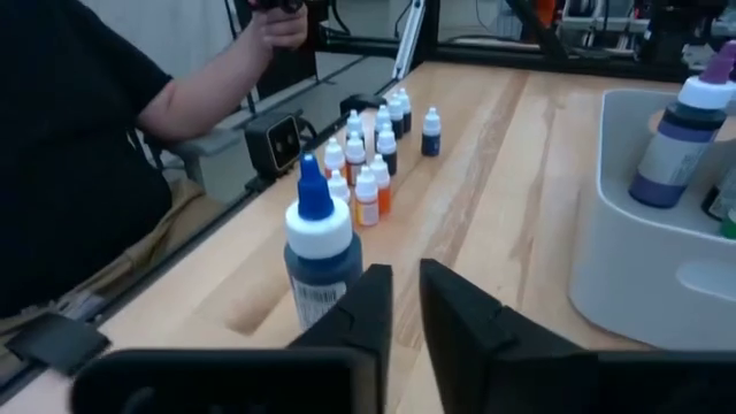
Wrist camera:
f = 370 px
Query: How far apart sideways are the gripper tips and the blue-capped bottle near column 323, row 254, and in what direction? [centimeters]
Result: 3.0 cm left
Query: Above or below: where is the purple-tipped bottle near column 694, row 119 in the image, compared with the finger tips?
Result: Above
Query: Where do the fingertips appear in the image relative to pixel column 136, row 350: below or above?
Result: Above
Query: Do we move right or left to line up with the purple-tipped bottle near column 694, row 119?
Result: Right
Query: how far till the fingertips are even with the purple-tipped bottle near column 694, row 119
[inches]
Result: 6.5 in
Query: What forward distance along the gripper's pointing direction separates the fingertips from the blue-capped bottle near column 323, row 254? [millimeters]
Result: 42 mm
